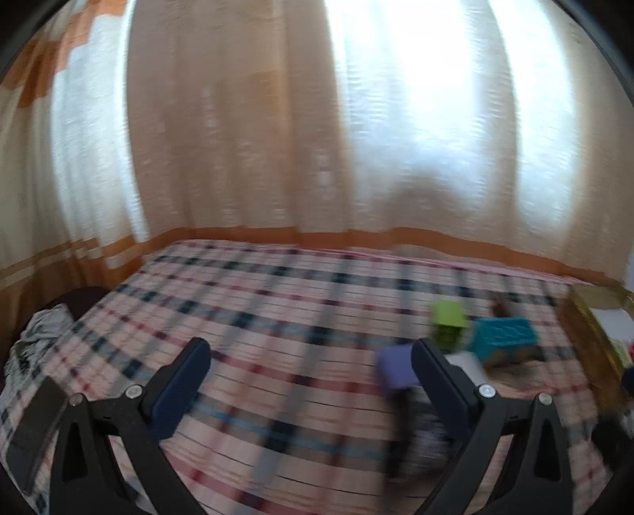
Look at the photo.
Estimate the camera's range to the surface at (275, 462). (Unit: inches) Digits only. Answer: 4.8
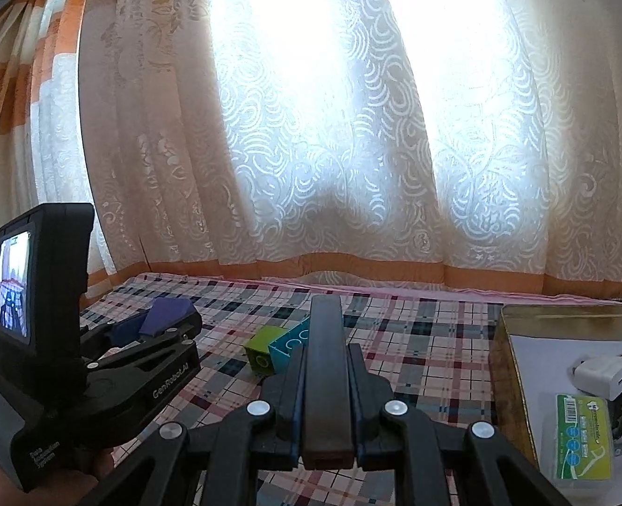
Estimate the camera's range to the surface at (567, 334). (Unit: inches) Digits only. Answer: 7.4
